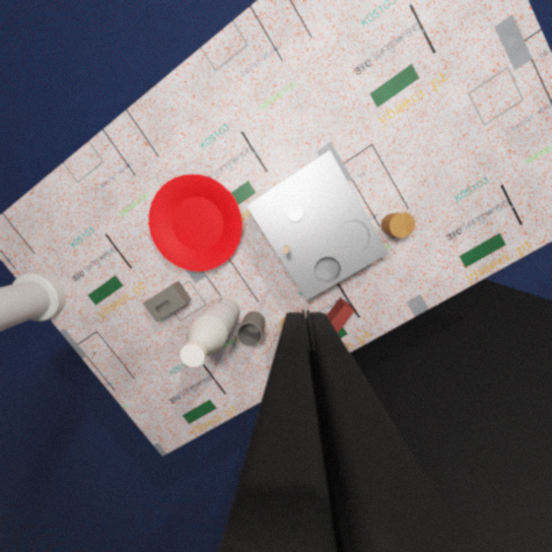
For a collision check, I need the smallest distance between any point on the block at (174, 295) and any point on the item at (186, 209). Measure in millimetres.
28 millimetres.
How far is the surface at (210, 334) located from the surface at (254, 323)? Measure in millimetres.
96 millimetres.
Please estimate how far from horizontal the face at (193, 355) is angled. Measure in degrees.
0°.
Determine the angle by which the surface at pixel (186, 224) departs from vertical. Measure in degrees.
90°.
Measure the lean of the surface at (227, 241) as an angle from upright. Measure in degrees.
69°.
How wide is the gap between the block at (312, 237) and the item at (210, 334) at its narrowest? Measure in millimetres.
114 millimetres.
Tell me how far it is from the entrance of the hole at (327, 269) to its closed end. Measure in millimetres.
24 millimetres.
